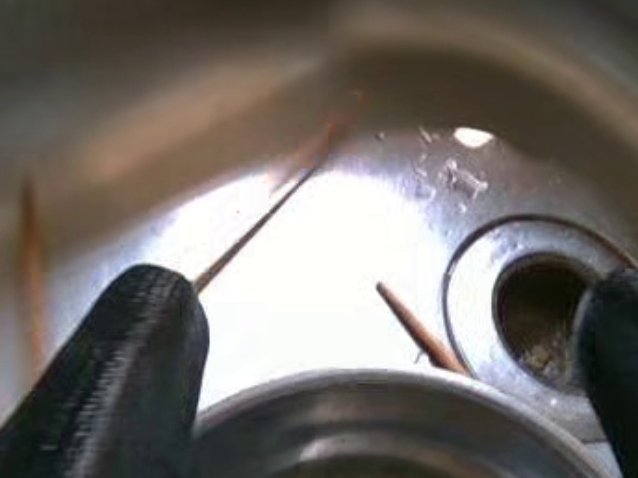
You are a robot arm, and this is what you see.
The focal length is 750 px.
Query: depth of the drain near (544, 310)
(in cm)
Result: Maybe 33.0 centimetres.
Query: Calculate the distance from the drain near (544, 310) to the spot at pixel (331, 102). (in cm)
Result: That's roughly 13.3 centimetres.
Query: Determine whether the spot at pixel (164, 291) or the spot at pixel (88, 82) is closer to the camera.
Result: The spot at pixel (164, 291) is closer to the camera.
Query: I'm trying to figure out if the spot at pixel (293, 452) or the spot at pixel (301, 286) is closer to the camera. Which?
Result: The spot at pixel (293, 452).
Query: Report the depth value at the spot at pixel (119, 458). (in cm)
Result: I'd estimate 6.8 centimetres.
Query: Guess how far the spot at pixel (331, 102) is from the lens. (in cm)
Result: Somewhere near 34.6 centimetres.
Query: Tell me the distance from the viewpoint to the spot at pixel (147, 356). (in cm)
Result: It's roughly 8.0 centimetres from the lens.
